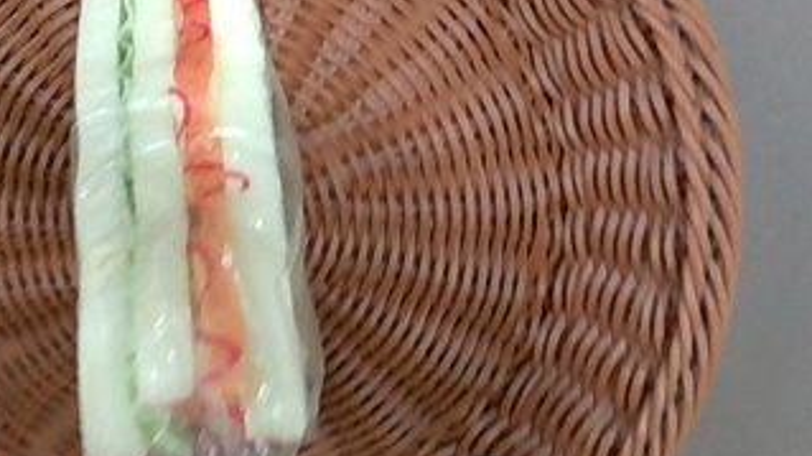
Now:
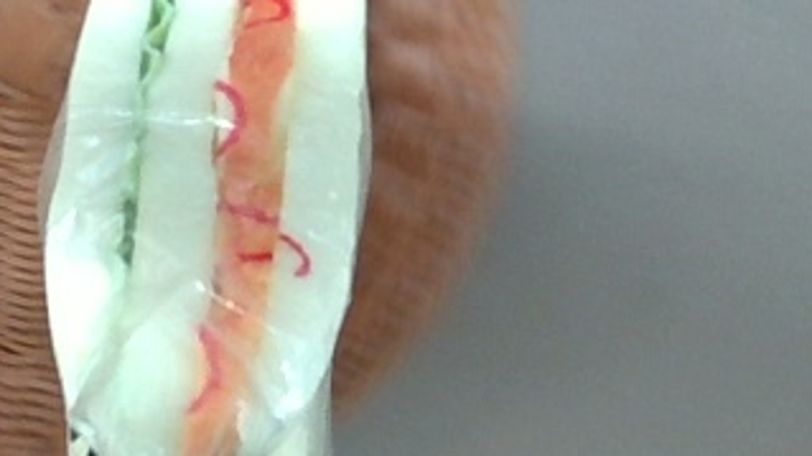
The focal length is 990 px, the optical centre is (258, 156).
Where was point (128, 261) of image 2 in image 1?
moved
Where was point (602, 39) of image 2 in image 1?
[766, 271]
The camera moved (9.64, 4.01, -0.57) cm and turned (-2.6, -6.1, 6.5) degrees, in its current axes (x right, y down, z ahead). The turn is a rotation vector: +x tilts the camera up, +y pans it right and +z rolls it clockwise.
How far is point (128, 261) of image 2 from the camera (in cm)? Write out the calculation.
Match in image 1: it moved, so can't triangulate
Depth by eye ≈ 13.8 cm
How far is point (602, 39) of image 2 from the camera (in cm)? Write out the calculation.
Match in image 1: (766, 271)
Lens distortion: small
With the camera's turn undone = (766, 271) rotated by (2.6, 6.1, -6.5) degrees = (913, 164)
Disparity in x = 913 - 602 = 311 px
Pixels from centre = 913 - 258 = 655 px
Depth = (focal length × move right - pixels from centre × move ahead) / disparity = (990 × 9.64 - 655 × (-0.57)) / 311 = (9543.6 - (-373.35)) / 311 = 9916.95 / 311 = 31.9 cm
